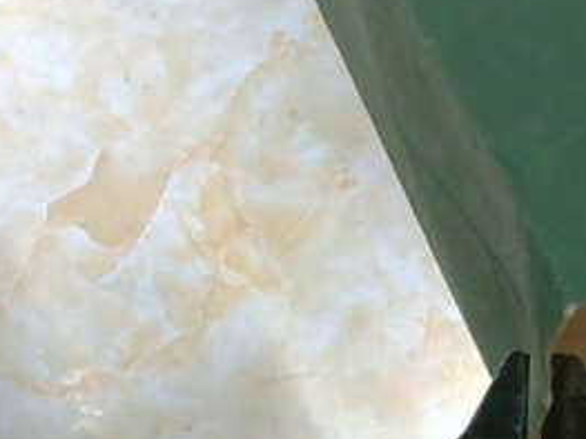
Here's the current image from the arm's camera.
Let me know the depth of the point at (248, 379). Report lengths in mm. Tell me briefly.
The estimated depth of the point at (248, 379) from the camera is 352 mm.
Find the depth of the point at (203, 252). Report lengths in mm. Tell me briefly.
The point at (203, 252) sits 353 mm from the camera.
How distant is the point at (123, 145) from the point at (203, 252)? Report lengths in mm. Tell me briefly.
The point at (203, 252) and the point at (123, 145) sit about 45 mm from each other.
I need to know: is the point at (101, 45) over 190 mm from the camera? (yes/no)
Yes.
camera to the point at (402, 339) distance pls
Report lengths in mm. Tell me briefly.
The estimated depth of the point at (402, 339) from the camera is 345 mm.
